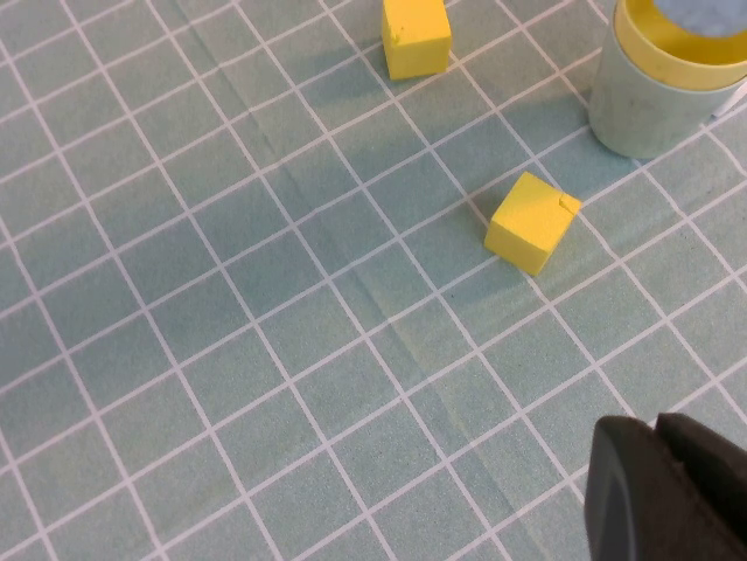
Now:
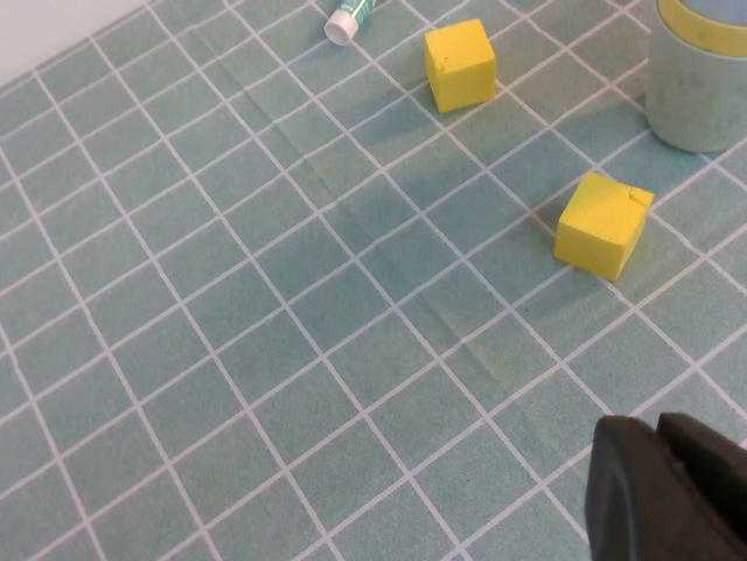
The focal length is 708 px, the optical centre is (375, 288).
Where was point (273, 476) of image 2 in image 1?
[198, 435]
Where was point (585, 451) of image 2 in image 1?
[487, 435]
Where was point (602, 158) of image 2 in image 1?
[541, 150]
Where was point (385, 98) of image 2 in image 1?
[337, 55]
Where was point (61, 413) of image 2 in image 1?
out of view
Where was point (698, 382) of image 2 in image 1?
[595, 380]
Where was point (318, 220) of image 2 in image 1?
[259, 180]
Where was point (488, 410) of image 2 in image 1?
[405, 390]
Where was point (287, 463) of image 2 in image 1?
[213, 423]
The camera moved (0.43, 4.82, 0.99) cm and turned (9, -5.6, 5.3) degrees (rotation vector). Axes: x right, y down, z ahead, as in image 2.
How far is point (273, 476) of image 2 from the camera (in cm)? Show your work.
Same point in image 1: (198, 435)
Lens distortion: small
With the camera's turn undone = (198, 435) rotated by (-9, 5.6, -5.3) degrees = (283, 565)
Parallax in y = 565 − 476 = 89 px
Pixels from centre = 565 − 288 = 277 px
Depth = (focal length × move down − pixels from centre × move ahead) ÷ parallax = (708 × 4.82 − 277 × 0.99) ÷ 89 = (3412.56 − 274.23) ÷ 89 = 3138.33 ÷ 89 = 35.3 cm
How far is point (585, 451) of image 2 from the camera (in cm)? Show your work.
Same point in image 1: (487, 435)
Lens distortion: small
With the camera's turn undone = (487, 435) rotated by (-9, 5.6, -5.3) degrees = (586, 545)
Parallax in y = 545 − 451 = 94 px
Pixels from centre = 545 − 288 = 257 px
Depth = (focal length × move down − pixels from centre × move ahead) ÷ parallax = (708 × 4.82 − 257 × 0.99) ÷ 94 = (3412.56 − 254.43) ÷ 94 = 3158.13 ÷ 94 = 33.6 cm
